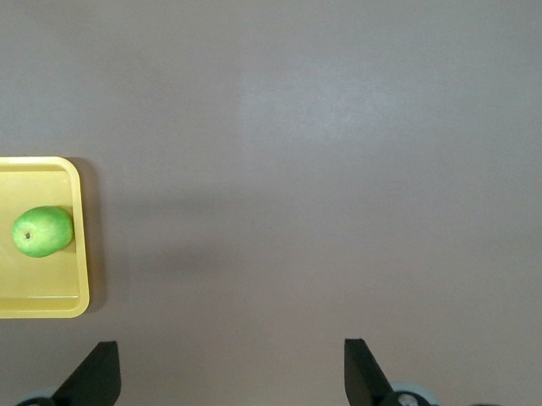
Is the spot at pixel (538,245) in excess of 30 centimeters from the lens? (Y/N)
Y.

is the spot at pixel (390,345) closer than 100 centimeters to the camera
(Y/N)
Y.

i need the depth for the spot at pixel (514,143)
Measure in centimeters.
62.0 centimeters.

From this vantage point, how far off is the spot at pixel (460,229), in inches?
25.1 inches.

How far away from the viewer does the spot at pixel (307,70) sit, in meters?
0.593 meters.

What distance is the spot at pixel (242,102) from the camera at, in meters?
0.597 meters.

